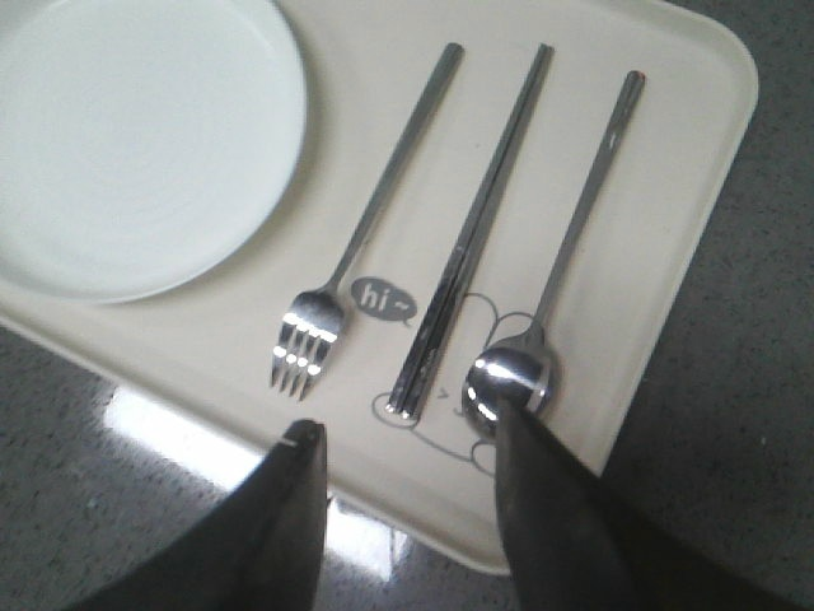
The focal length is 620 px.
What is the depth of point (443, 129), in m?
0.298
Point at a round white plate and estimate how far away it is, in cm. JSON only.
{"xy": [154, 113], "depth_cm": 30.5}
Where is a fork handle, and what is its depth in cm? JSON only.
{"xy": [436, 85], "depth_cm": 30.0}
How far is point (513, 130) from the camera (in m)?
0.295
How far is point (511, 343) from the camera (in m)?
0.275
